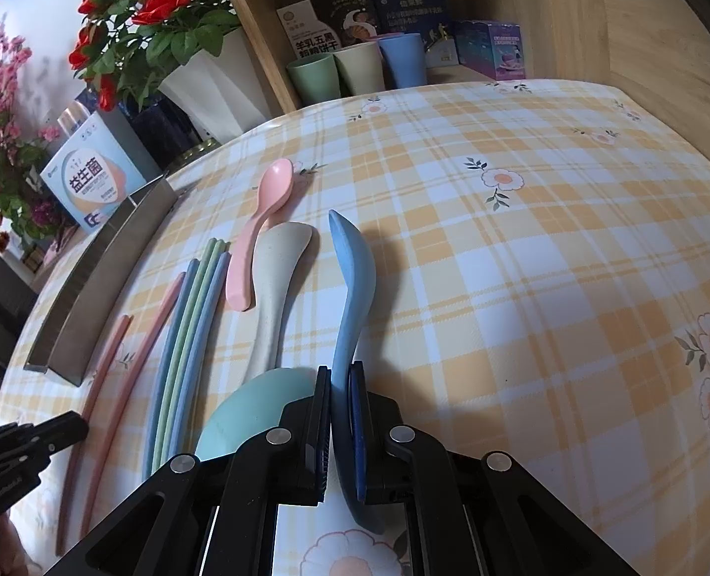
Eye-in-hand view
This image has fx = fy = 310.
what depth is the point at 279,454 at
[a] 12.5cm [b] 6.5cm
[b] 6.5cm
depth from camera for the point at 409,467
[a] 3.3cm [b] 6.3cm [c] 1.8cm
[b] 6.3cm
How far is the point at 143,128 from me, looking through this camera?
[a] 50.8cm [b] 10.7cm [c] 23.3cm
[a] 50.8cm
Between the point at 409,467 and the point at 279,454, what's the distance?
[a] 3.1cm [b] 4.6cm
[a] 3.1cm
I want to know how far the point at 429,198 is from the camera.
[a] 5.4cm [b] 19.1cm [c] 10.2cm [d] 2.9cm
[b] 19.1cm
